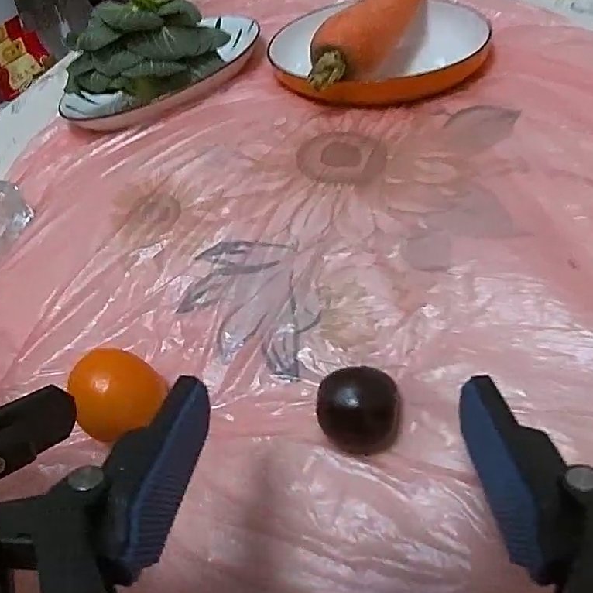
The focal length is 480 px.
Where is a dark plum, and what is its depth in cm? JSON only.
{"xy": [358, 409], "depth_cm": 14.7}
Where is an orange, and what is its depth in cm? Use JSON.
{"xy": [116, 394], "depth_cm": 15.9}
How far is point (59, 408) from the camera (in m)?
0.12
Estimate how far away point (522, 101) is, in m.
0.27
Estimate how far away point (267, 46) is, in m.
0.38
